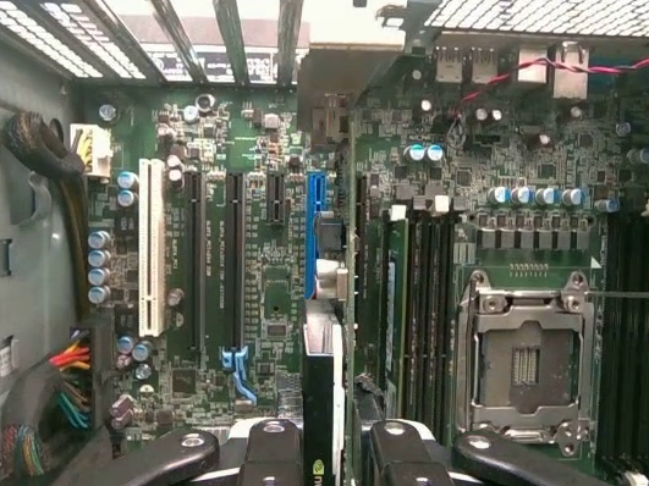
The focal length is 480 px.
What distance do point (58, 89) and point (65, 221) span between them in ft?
0.205

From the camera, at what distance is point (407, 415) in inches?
10.03

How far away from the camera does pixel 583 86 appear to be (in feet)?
0.755

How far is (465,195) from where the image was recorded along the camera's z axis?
0.256 meters

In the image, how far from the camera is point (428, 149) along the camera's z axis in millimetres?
246

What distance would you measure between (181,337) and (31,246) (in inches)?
3.31

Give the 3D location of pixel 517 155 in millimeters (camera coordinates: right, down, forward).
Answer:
(102, -46, 259)

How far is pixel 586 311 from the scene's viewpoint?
26.6cm

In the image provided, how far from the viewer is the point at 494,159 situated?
10.13 inches

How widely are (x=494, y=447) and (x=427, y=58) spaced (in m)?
0.192

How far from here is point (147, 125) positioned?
23.8 centimetres

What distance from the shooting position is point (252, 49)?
0.190m

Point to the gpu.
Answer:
(323, 407)

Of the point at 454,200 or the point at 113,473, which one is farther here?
the point at 454,200

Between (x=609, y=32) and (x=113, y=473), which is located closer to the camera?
(x=113, y=473)

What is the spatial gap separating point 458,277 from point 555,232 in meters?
0.056

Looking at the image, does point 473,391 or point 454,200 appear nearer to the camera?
point 454,200

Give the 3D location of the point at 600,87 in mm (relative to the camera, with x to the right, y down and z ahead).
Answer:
(146, -83, 259)
